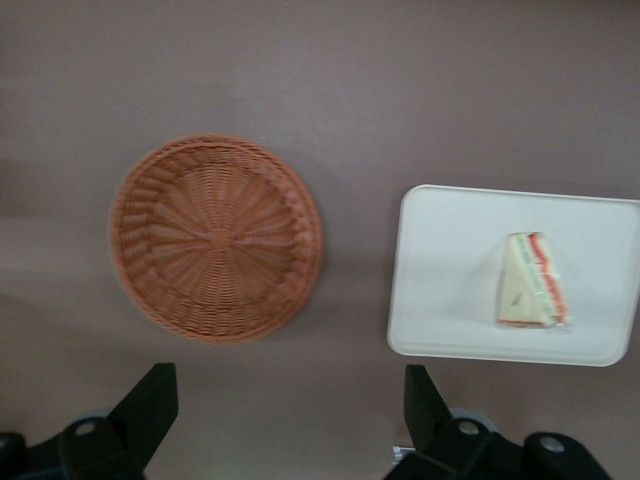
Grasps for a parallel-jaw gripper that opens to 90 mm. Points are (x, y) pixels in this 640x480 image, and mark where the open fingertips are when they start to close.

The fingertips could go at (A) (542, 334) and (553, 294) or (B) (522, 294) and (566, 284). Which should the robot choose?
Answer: B

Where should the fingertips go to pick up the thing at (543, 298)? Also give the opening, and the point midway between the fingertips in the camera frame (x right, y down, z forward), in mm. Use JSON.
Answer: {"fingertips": [[520, 299], [568, 284]], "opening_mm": 73, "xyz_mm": [331, 70, 574]}

